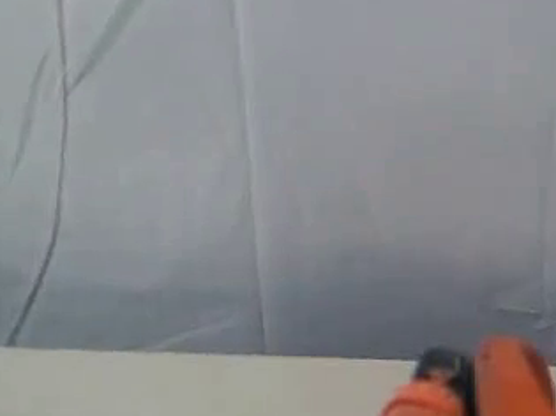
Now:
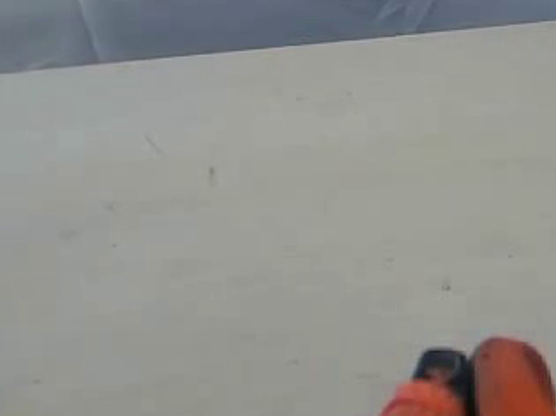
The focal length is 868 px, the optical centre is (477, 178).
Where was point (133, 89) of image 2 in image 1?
[295, 397]
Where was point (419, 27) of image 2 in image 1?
out of view
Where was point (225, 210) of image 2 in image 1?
out of view
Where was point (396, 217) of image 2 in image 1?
out of view
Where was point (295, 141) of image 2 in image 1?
out of view
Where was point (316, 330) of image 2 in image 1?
out of view
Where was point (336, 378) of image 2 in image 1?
out of view
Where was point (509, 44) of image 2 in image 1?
out of view
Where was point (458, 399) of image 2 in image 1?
on the gripper
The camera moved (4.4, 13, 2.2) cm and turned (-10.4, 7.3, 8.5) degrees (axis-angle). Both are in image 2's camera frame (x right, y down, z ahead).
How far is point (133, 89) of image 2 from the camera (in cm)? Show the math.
In image 1: (295, 397)
Lens distortion: small
With the camera's turn undone = (295, 397) rotated by (10.4, -7.3, -8.5) degrees = (207, 272)
Shift in y = 272 - 89 = 183 px
Pixels from centre = 272 - 178 = 94 px
Depth = (focal length × move down - pixels from centre × move ahead) / shift = (868 × 13 - 94 × 2.2) / 183 = (11284 - 206.8) / 183 = 11077.2 / 183 = 60.5 cm
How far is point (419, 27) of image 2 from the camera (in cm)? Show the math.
In image 1: out of view, so can't triangulate
Estimated depth ≈ 75.2 cm
